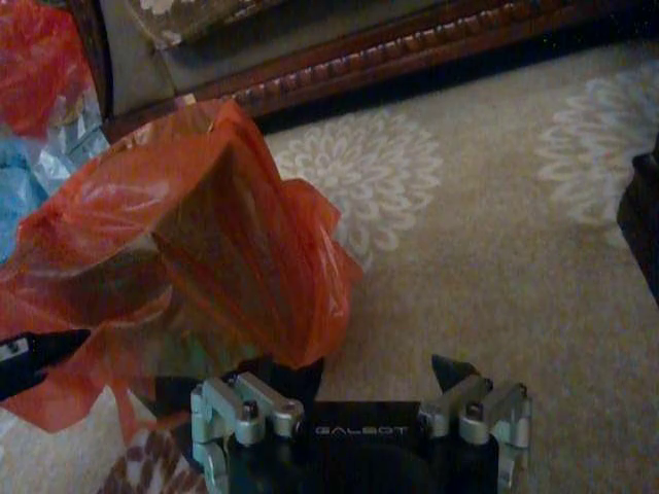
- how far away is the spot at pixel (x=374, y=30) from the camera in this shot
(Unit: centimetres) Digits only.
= 70.2
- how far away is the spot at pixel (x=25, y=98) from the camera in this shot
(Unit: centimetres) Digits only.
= 91.3
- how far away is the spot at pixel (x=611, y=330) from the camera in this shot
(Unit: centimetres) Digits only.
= 36.9
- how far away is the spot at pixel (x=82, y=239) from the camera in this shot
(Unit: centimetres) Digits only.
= 28.2
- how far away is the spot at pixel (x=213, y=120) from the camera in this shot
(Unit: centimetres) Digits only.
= 37.1
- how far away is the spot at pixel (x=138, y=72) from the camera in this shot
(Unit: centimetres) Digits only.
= 83.7
